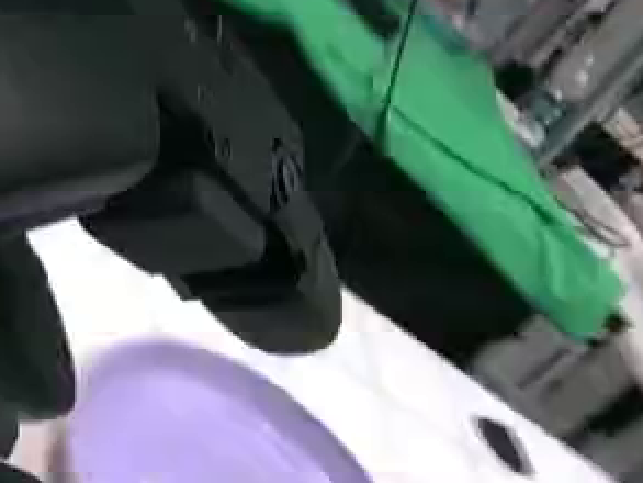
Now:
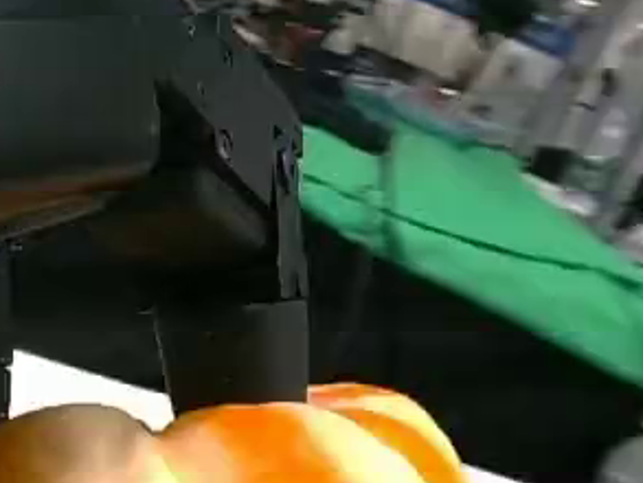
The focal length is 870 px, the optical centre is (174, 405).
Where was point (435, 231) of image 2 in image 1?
[415, 128]
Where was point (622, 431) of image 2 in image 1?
[502, 330]
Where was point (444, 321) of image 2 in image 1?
[399, 205]
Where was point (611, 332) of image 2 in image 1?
[520, 251]
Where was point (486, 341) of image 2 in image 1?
[426, 230]
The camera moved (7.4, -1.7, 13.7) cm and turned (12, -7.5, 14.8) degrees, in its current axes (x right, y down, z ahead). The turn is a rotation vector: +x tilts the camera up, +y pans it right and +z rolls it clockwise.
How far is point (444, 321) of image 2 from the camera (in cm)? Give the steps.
Match in image 1: (399, 205)
Lens distortion: small
Corrected for the turn = (399, 205) rotated by (-12, 7.5, -14.8) degrees = (478, 319)
Shift in x = 478 - 444 = 34 px
Pixels from centre = 478 - 174 = 304 px
Depth = (focal length * move right - pixels from centre * move ahead) / shift = (870 * 7.4 - 304 * 13.7) / 34 = (6438 - 4164.8) / 34 = 2273.2 / 34 = 66.9 cm
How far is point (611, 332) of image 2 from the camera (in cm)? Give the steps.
Match in image 1: (520, 251)
Lens distortion: small
Corrected for the turn = (520, 251) rotated by (-12, 7.5, -14.8) degrees = (617, 329)
Shift in x = 617 - 611 = 6 px, too small to triangulate
Depth ~ 65.4 cm
